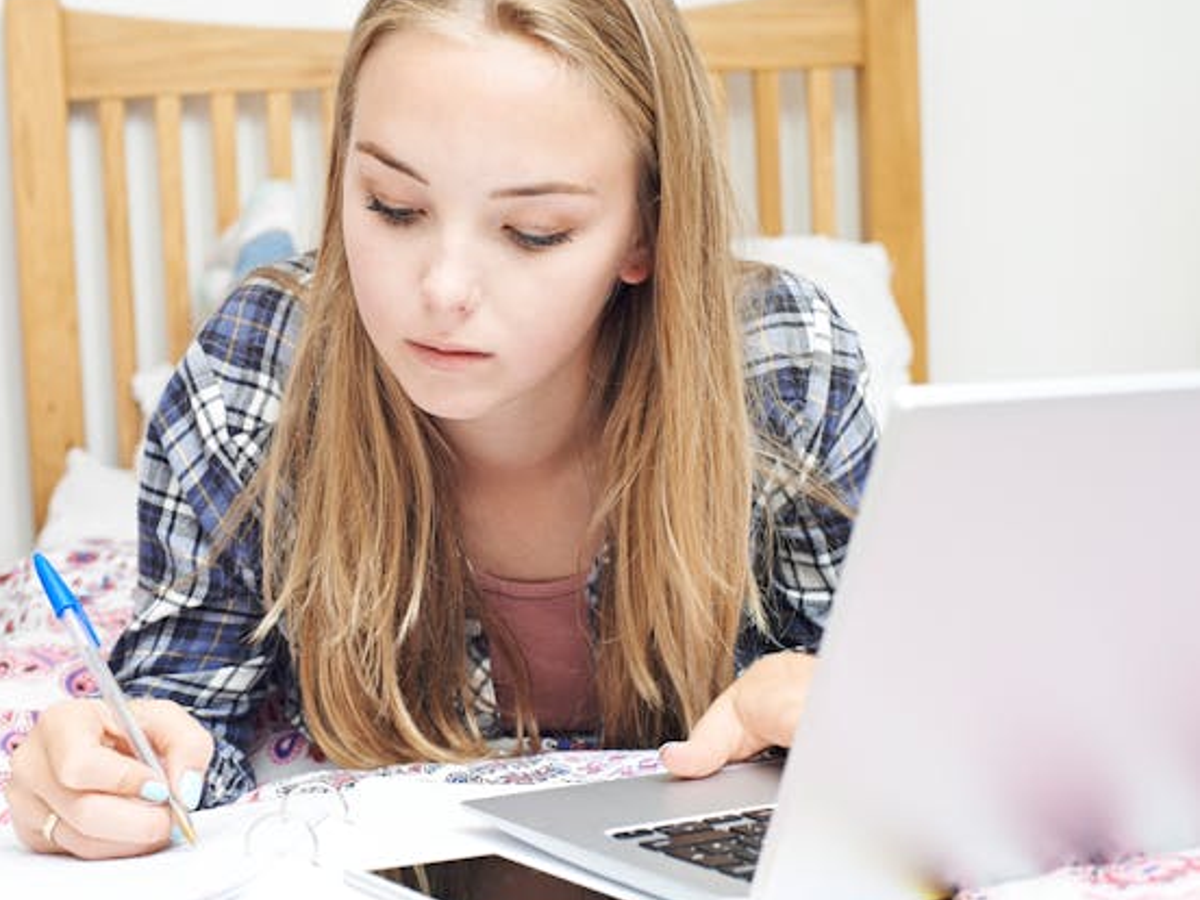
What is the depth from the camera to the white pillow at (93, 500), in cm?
214.8
